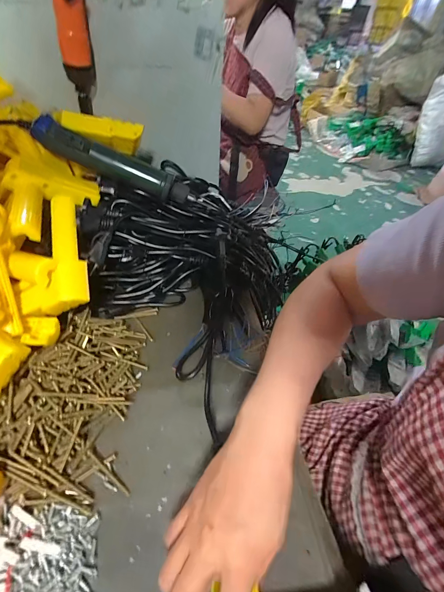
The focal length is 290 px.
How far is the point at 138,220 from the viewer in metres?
0.405

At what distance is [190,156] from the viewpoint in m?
0.684

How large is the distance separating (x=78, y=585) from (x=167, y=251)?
1.098ft

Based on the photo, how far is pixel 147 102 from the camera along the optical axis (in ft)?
1.803

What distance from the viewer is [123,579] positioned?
228mm

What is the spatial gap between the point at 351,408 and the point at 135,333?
0.324 metres

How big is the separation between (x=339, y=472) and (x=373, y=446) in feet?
0.188

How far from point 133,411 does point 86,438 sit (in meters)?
0.050

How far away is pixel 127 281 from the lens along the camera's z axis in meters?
0.410

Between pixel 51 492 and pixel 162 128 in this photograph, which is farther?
pixel 162 128

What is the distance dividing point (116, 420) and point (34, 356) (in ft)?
0.388

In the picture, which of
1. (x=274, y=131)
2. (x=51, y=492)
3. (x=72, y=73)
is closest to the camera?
(x=51, y=492)

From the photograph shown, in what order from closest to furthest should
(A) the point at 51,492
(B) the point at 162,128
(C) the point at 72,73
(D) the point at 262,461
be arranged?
1. (D) the point at 262,461
2. (A) the point at 51,492
3. (C) the point at 72,73
4. (B) the point at 162,128

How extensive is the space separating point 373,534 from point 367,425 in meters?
0.135

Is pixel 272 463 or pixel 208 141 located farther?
pixel 208 141

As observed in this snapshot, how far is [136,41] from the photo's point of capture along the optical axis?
45.6 cm

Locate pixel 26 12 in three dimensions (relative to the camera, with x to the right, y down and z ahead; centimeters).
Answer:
(-26.3, -38.1, 39.4)

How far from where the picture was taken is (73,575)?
22.6 centimetres

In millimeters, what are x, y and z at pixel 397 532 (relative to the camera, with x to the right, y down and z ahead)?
(156, 210, 261)

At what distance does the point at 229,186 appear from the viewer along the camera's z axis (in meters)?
1.070

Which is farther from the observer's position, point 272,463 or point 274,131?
point 274,131

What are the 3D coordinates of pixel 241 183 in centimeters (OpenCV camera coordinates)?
(7.0, -41.1, 107.0)

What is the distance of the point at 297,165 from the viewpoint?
8.268ft
